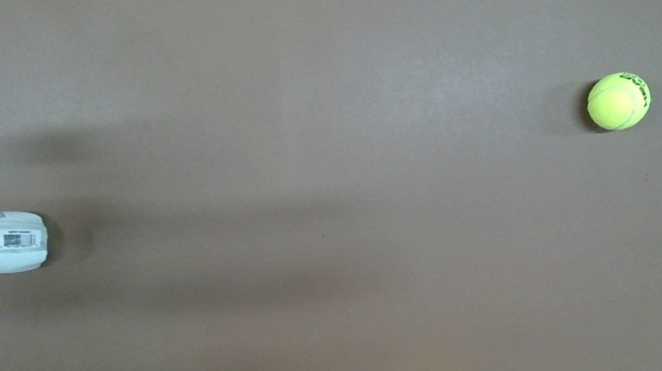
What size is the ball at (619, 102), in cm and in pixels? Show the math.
Actual size ≈ 6.3 cm
Edge pixels: (619, 73), (619, 128)
Apparent size = 128 - 73 = 55 px
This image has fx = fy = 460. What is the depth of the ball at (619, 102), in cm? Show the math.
Distance = focal length × actual size / apparent size = 460 × 6.3 / 55 = 52.7 cm
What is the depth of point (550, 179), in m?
0.594
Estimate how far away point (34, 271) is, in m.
0.615
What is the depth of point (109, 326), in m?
0.631
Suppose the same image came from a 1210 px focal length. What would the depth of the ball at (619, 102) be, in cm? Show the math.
Distance = focal length × actual size / apparent size = 1210 × 6.3 / 55 = 138.6 cm
